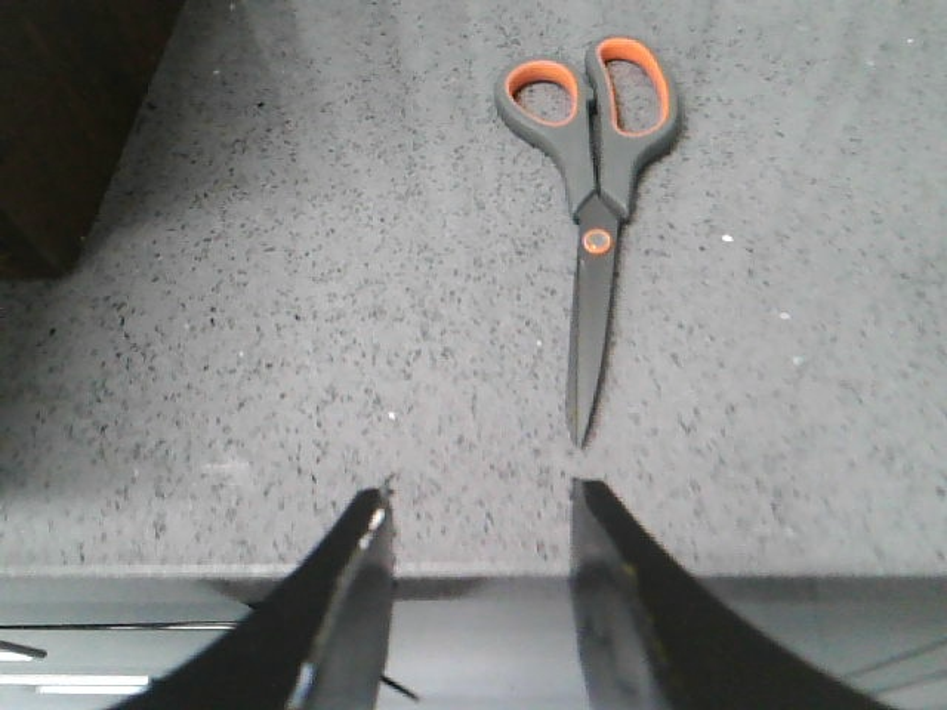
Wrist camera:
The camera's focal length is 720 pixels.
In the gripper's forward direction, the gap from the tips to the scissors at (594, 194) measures 18.9 cm.
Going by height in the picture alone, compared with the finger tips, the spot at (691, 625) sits lower.
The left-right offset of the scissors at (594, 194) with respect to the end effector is 4.7 cm to the right.
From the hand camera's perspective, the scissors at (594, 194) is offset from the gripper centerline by 2.4 cm up.
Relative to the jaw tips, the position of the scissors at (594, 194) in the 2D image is higher.
